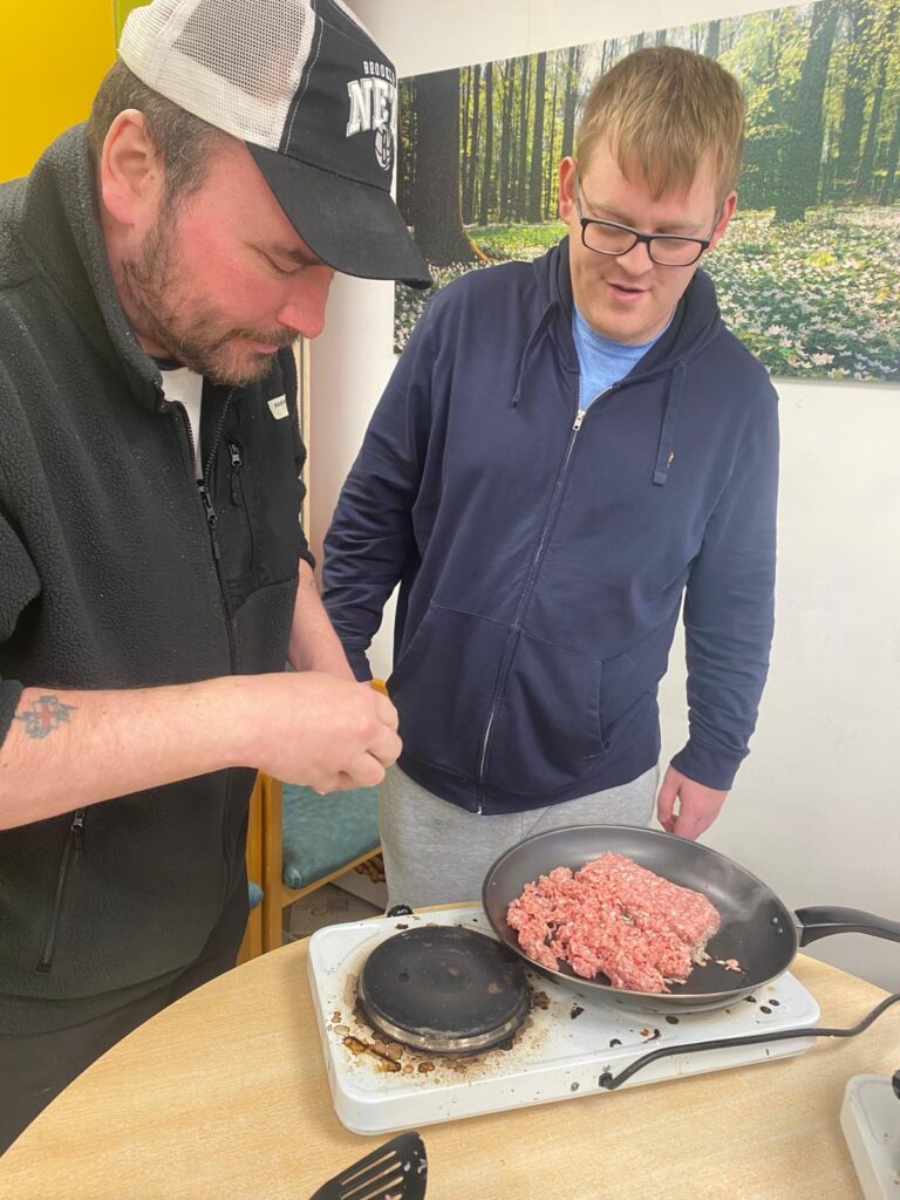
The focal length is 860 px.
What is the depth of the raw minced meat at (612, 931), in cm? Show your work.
Endpoints: (508, 906), (707, 959)
Real size ≈ 23.9 cm
Size in pixels = sqrt((707 - 508)^2 + (959 - 906)^2) = 206 px
Depth = focal length * real size / size in pixels = 860 * 23.9 / 206 = 99.8 cm
